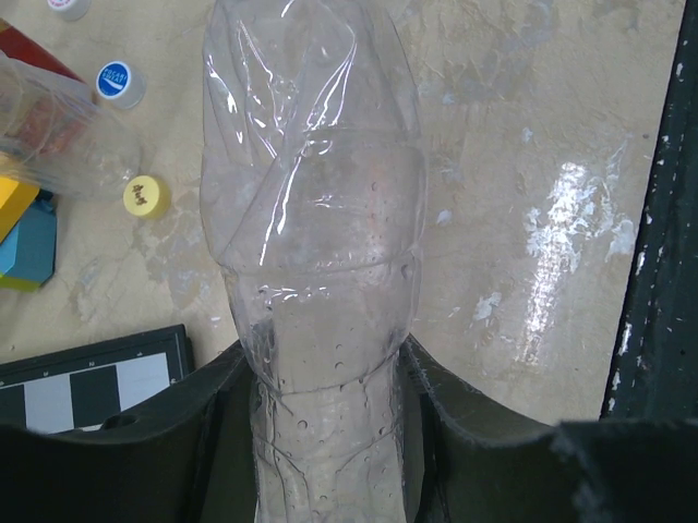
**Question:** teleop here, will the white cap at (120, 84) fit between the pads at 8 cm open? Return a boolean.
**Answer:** true

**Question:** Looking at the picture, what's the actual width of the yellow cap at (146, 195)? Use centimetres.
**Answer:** about 3.2 cm

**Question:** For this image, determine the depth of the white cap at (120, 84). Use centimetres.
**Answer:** about 30.2 cm

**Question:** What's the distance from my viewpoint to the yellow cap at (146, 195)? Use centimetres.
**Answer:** about 29.0 cm

